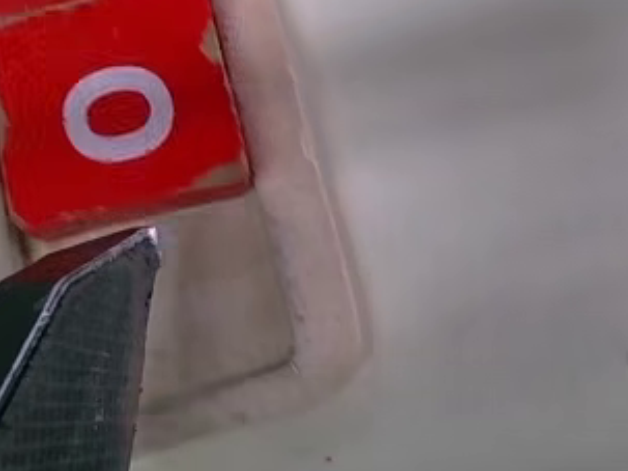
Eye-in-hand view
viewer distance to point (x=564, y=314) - 118 millimetres
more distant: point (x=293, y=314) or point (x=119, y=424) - Point (x=293, y=314)
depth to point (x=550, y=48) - 128 millimetres
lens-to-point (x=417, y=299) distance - 118 millimetres
